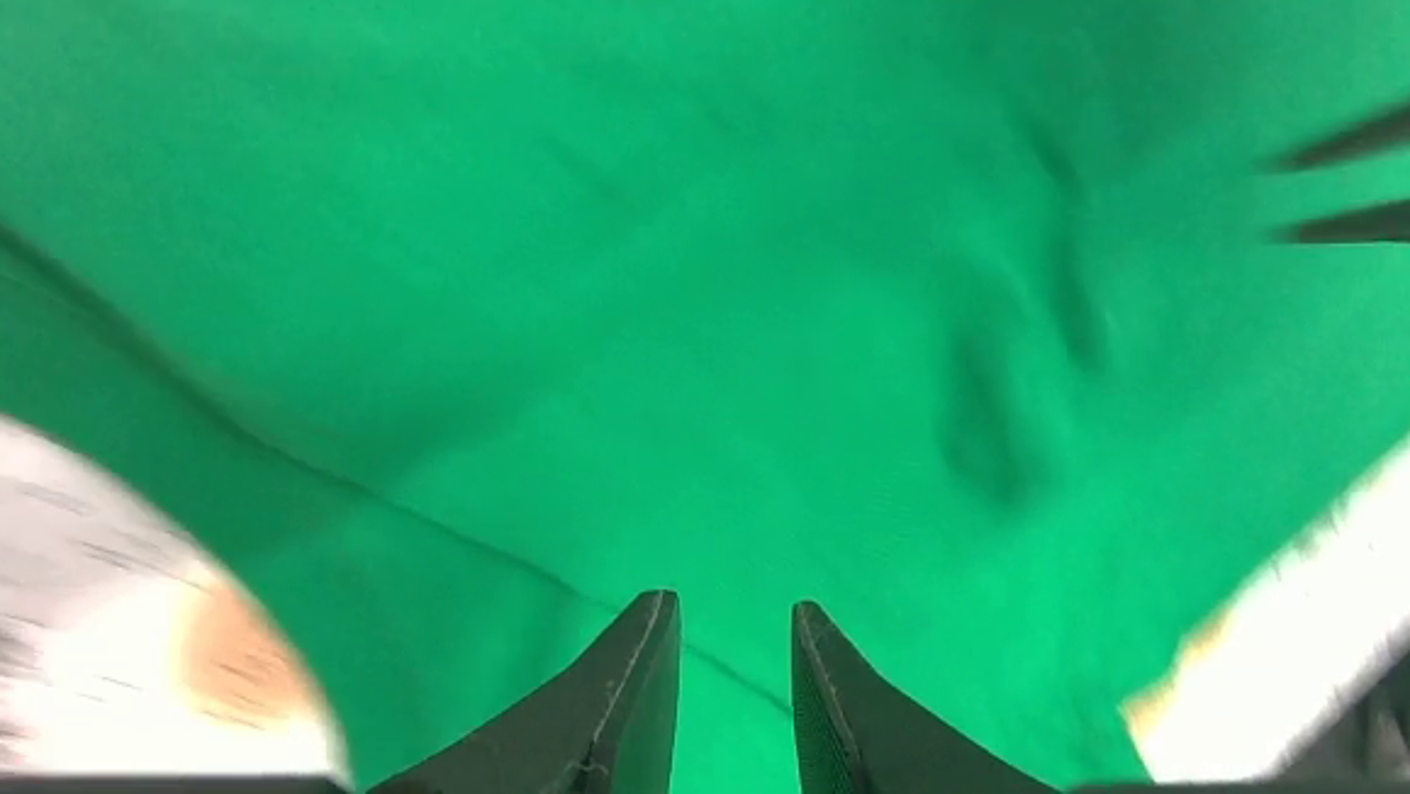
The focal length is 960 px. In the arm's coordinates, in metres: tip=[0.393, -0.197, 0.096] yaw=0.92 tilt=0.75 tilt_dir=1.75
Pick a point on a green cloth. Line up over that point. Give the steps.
Green cloth: pixel (515, 266)
Going straight down, the gripper lands at: (549, 485)
Offset right in the picture ≈ -0.004 m
Offset up in the picture ≈ 0.047 m
Picture right, in the arm's axes = (cos(yaw), sin(yaw)) = (cos(0.92), sin(0.92)) = (0.606, 0.796)
Picture up, in the arm's axes = (-sin(yaw), cos(yaw)) = (-0.796, 0.606)
Move = offset right × picture right + offset up × picture up = -0.004 × (0.606, 0.796) + 0.047 × (-0.796, 0.606) = (-0.040, 0.025) m
Goal = tip + move = (0.393, -0.197) + (-0.040, 0.025) = (0.353, -0.172) m
Length of the move = √((-0.040)² + 0.025²) = 0.047 m
Lined up before the move (within 0.02 m)? 0.047 ≥ 0.02, so no
